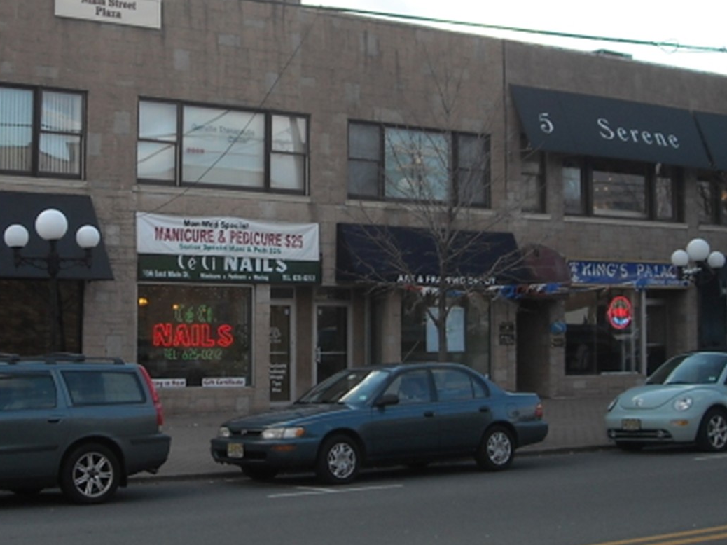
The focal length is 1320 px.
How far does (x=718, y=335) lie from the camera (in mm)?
34072

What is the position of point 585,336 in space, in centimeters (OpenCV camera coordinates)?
(508, 145, 3113)

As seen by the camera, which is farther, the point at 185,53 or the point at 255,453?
the point at 185,53

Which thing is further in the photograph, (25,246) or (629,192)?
(629,192)

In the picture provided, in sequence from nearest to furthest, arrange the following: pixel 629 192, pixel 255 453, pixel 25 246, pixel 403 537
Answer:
pixel 403 537
pixel 255 453
pixel 25 246
pixel 629 192

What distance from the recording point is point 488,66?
29.0m

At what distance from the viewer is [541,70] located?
30.1 metres

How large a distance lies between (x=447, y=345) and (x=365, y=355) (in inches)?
69.5

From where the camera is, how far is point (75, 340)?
76.5 ft

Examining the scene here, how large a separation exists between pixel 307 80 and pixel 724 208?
43.1 feet

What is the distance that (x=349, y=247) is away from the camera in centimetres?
2621

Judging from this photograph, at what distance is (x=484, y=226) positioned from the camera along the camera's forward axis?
28.1m

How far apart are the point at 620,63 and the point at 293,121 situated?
936cm

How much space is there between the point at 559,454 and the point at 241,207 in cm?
805

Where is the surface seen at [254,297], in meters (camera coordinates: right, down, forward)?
(-2.10, 0.48, 25.37)

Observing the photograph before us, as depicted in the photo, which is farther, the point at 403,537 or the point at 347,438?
the point at 347,438

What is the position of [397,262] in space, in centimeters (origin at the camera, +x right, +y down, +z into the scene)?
(65, -21, 2610)

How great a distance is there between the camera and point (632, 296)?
1266 inches

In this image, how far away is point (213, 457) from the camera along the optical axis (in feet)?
55.0

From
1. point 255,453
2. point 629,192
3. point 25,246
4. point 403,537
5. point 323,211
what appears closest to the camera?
point 403,537

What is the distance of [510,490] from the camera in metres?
15.4

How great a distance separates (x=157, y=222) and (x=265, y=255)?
7.62 ft

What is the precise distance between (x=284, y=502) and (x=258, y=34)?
1327cm
